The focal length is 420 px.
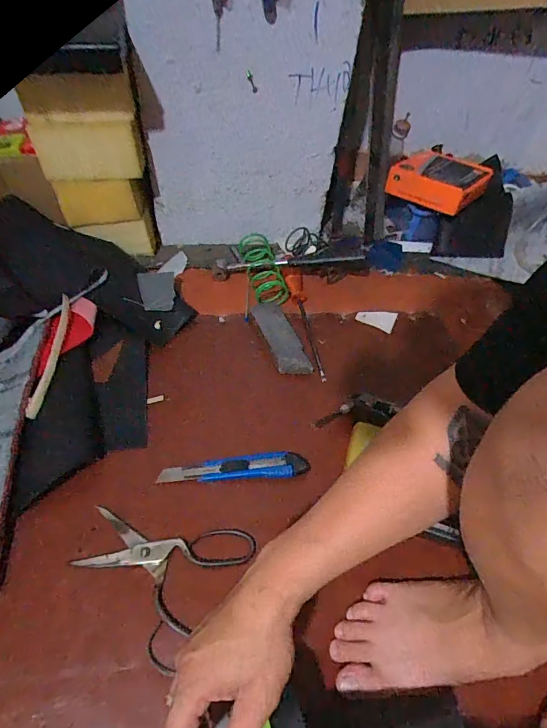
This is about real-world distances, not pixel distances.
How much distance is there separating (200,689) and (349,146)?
0.845 meters

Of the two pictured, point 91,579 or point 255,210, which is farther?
point 255,210

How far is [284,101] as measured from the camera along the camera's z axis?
652 millimetres

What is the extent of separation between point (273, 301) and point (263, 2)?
40.6cm

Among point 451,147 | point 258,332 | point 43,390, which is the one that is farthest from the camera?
point 451,147

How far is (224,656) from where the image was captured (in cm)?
30.0

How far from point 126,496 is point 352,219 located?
2.207ft

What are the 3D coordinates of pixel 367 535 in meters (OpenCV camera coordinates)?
(0.072, 0.131, 0.323)

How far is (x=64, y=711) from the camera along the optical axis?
384 mm

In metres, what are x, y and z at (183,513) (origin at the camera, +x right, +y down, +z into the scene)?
(-0.107, 0.177, 0.501)

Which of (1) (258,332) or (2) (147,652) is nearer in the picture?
(2) (147,652)

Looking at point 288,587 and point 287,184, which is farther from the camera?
point 287,184

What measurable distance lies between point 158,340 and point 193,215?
10.66 inches

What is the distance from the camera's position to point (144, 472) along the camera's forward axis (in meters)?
0.531

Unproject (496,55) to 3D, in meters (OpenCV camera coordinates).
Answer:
(0.420, -0.581, 0.795)

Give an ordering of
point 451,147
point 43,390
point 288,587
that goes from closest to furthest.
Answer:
1. point 288,587
2. point 43,390
3. point 451,147

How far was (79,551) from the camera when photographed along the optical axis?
463 millimetres

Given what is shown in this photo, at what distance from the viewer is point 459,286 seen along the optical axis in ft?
2.593

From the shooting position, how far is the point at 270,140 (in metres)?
0.691

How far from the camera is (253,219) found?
794 mm

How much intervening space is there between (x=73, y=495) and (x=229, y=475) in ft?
0.605

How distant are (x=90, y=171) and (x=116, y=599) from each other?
591 mm

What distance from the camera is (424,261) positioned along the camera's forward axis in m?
0.826
